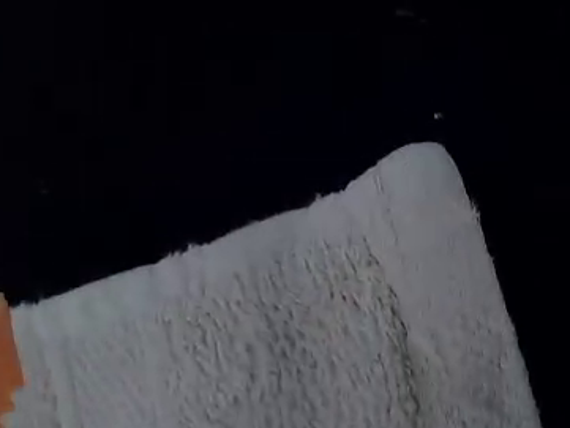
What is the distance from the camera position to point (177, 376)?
152 millimetres

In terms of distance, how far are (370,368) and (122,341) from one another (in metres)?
0.049

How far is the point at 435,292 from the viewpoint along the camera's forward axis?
0.133 m

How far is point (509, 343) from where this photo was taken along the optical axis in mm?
127

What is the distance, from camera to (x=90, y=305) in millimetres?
163

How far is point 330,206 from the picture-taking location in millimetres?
145

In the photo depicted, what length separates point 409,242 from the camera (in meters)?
0.137

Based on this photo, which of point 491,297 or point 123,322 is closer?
point 491,297

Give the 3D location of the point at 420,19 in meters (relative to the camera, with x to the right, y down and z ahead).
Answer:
(0.023, -0.033, 0.145)

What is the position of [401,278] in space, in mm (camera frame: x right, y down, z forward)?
(18, 10, 136)

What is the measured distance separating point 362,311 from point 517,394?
0.094ft

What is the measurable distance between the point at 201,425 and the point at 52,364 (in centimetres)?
3.6

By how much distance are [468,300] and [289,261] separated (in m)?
0.031

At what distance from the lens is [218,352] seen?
0.149 meters

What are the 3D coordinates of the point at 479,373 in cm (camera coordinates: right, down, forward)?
(2.9, 2.4, 12.8)

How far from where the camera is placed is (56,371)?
0.537 ft

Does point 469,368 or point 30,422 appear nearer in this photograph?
point 469,368

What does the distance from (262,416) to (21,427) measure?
56 millimetres

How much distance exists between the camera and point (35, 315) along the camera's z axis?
16.9 centimetres

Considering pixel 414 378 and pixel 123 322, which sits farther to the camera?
pixel 123 322
